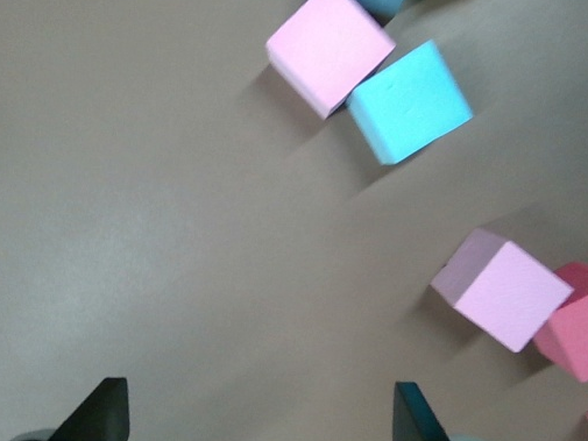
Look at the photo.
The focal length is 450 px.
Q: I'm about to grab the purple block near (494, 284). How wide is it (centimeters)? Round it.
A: I'd estimate 8 cm.
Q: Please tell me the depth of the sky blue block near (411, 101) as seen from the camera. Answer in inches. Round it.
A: The camera is 12 in from the sky blue block near (411, 101).
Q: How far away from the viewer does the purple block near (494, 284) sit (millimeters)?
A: It's roughly 314 mm from the lens.
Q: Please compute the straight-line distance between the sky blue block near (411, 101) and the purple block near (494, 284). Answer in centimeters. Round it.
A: Roughly 14 cm.
